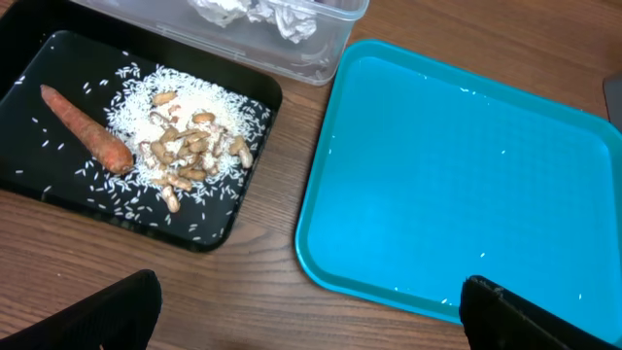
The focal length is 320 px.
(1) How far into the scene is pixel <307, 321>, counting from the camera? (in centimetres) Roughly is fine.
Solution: Close to 30 centimetres.
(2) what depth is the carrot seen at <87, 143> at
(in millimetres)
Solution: Depth: 285 millimetres.
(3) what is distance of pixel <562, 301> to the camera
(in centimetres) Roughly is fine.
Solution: I'd say 35 centimetres.
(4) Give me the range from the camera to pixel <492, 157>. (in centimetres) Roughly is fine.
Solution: Pixel <492, 157> sits about 39 centimetres away.
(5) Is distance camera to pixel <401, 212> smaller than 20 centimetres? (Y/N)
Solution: N
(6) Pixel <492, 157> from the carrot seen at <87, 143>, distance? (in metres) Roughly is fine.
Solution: approx 0.44 metres
